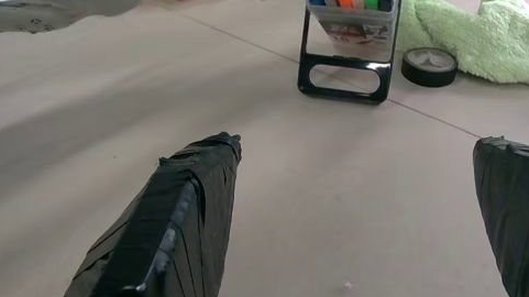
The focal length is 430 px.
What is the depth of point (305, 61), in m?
0.351
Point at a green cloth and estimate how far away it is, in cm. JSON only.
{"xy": [481, 36], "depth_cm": 37.7}
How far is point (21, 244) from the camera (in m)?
0.235
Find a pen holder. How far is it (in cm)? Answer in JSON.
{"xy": [348, 39], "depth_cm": 38.6}
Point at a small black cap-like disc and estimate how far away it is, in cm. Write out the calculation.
Location: (429, 66)
Edges: (401, 67), (456, 67)
Size in the image = 456 - 401 = 55 px
True size: about 4.7 cm
Distance = focal length * true size / size in the image = 430 * 4.7 / 55 = 36.7 cm
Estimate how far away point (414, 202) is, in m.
0.259
